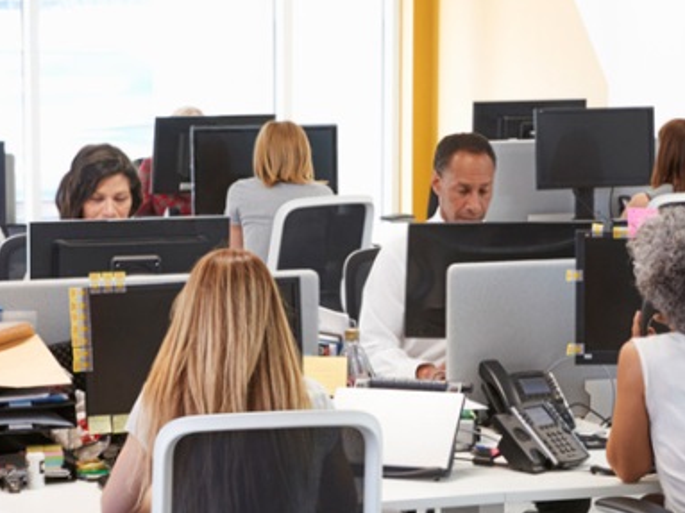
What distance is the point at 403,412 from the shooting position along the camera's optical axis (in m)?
4.62

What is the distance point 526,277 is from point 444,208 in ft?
3.93

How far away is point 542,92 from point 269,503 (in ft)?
27.3

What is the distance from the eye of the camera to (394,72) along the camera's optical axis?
1328 cm

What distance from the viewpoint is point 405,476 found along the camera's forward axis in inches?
178

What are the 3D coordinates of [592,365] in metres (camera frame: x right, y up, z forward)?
(0.63, -0.27, 5.22)

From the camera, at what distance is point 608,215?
924 cm

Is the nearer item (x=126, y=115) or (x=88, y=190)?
(x=88, y=190)

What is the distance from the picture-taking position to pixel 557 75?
38.3 feet

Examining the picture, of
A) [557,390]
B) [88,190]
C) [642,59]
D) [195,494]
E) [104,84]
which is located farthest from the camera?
[104,84]

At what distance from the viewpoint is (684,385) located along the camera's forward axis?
172 inches

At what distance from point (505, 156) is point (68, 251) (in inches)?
155

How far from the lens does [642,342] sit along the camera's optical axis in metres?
4.42

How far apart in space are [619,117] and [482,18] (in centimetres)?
367

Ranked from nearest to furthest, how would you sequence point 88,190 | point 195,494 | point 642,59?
point 195,494
point 88,190
point 642,59

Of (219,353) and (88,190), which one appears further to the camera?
(88,190)

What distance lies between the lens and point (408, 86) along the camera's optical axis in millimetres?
13219

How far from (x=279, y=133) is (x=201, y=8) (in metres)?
5.16

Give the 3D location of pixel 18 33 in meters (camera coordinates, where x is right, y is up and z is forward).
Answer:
(-1.93, 1.33, 12.42)

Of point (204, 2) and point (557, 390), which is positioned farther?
point (204, 2)

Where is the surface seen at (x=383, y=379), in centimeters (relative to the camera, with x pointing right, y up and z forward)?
(10, -29, 489)

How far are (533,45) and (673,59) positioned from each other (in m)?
1.81

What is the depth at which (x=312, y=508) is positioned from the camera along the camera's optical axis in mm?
3799
